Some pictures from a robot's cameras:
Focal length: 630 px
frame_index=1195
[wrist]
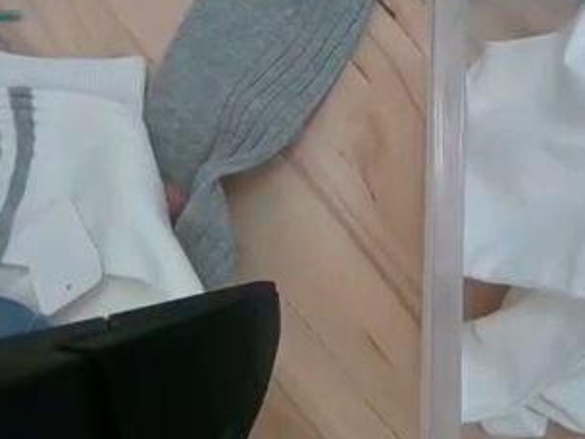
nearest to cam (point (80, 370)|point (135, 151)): point (80, 370)
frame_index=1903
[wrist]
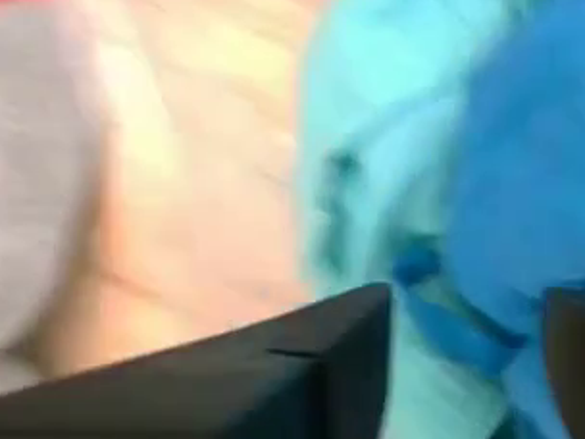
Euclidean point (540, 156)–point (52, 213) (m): 0.221
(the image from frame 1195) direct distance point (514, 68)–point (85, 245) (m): 0.230
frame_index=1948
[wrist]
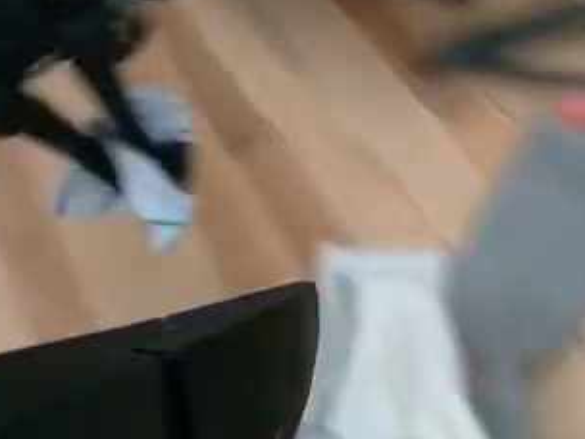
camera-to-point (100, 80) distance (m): 0.293
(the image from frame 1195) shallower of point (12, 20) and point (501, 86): point (501, 86)
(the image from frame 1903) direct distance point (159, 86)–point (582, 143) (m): 0.213
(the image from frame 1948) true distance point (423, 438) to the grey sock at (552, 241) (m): 0.131
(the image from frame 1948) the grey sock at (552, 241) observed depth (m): 0.340
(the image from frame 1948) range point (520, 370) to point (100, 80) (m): 0.249
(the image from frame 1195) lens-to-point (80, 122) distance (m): 0.344
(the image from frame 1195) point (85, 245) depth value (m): 0.328
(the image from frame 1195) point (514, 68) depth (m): 0.300
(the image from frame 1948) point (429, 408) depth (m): 0.313
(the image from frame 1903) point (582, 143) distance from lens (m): 0.117
